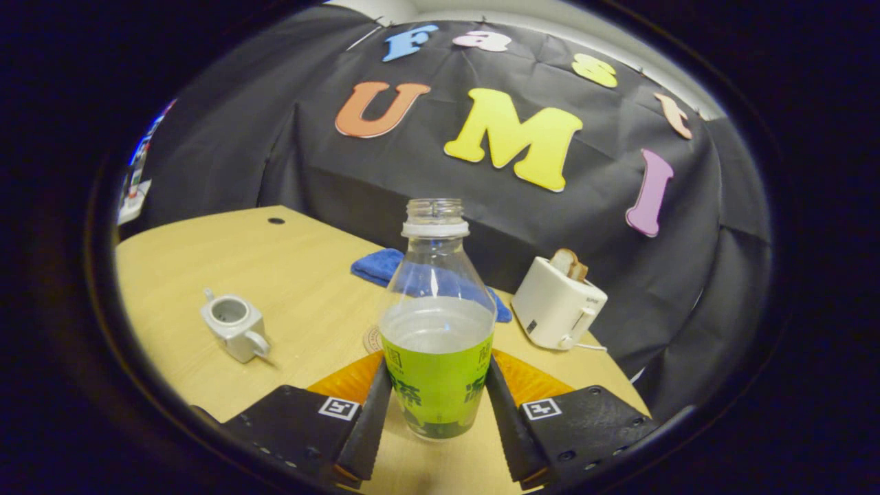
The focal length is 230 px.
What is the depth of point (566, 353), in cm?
39.3
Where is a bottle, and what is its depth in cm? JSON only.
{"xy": [438, 310], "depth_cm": 9.8}
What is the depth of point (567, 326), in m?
0.376
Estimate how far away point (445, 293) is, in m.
0.101
